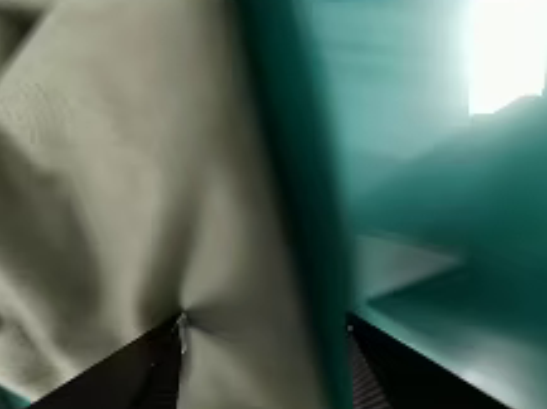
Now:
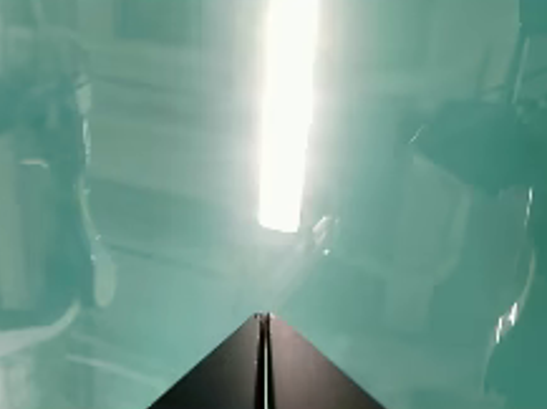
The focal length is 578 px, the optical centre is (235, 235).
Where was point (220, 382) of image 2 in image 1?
on the gripper
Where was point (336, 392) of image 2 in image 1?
on the gripper
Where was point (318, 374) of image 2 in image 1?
on the gripper
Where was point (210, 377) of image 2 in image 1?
on the gripper
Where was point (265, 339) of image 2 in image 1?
on the gripper
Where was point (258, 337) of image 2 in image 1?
on the gripper
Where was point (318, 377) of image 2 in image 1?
on the gripper
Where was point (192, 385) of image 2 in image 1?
on the gripper
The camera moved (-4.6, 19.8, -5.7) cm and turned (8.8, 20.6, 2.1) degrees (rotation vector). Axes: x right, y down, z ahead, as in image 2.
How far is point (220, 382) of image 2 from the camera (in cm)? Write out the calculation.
Match in image 1: it moves with the camera, so can't triangulate
Depth by eye ≈ 14.1 cm
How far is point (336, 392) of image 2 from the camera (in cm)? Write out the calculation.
Match in image 1: it moves with the camera, so can't triangulate
Depth by eye ≈ 13.5 cm
